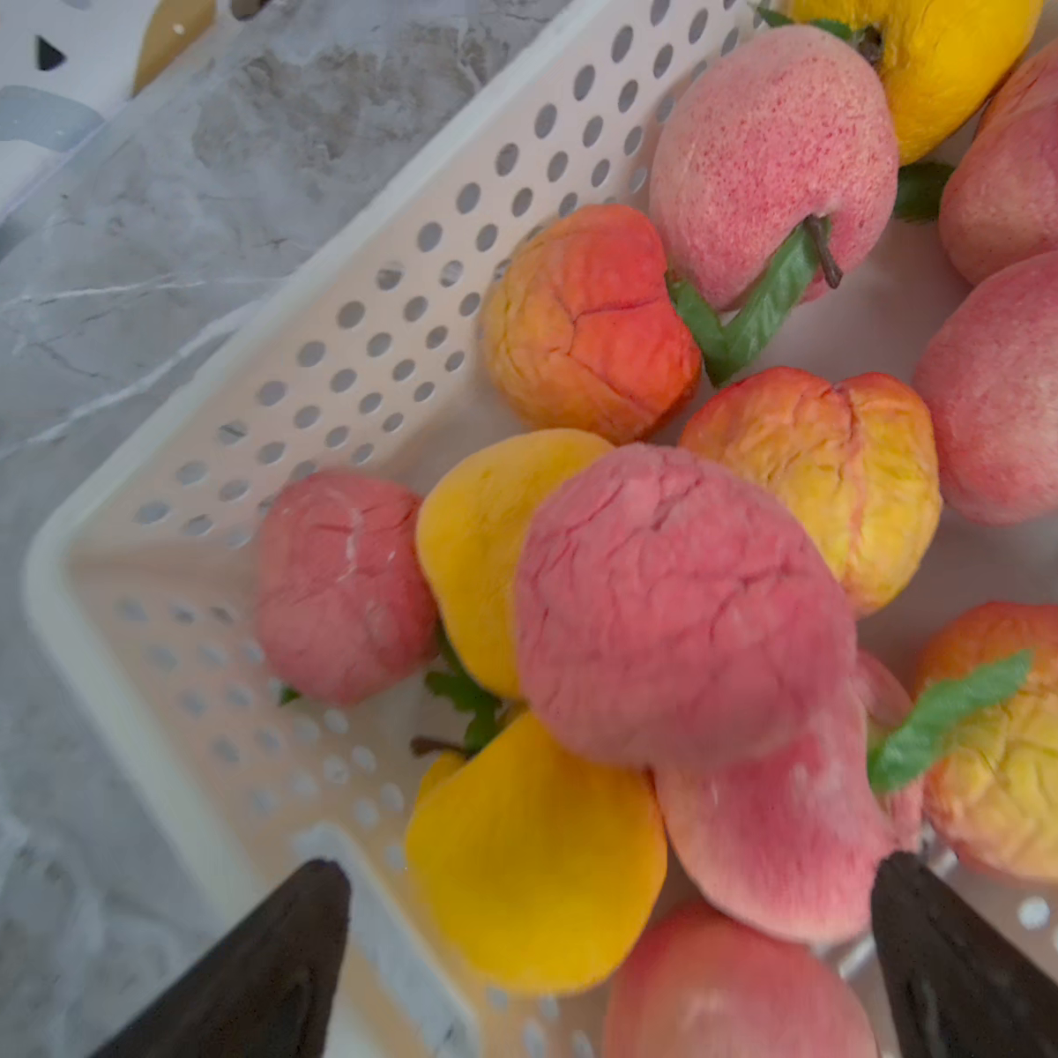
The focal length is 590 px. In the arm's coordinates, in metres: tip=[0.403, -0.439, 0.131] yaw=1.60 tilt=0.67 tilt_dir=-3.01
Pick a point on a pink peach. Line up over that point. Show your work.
Pink peach: at (674, 606)
Spot straight below the gripper: (627, 819)
Gap right in the image ~ 0.011 m
Gap up in the image ~ 0.041 m
Image right, in the arm's axes = (cos(yaw), sin(yaw)) = (cos(1.60), sin(1.60)) = (-0.029, 1.000)
Image up, in the arm's axes = (-sin(yaw), cos(yaw)) = (-1.000, -0.029)
Move = gap right * image right + gap up * image up = 0.011 * (-0.029, 1.000) + 0.041 * (-1.000, -0.029) = (-0.041, 0.010) m
Goal = tip + move = (0.403, -0.439) + (-0.041, 0.010) = (0.362, -0.429) m
Length of the move = sqrt((-0.041)**2 + 0.010**2) = 0.042 m
Lined up already (within 0.02 m)? 0.042 >= 0.02, so no
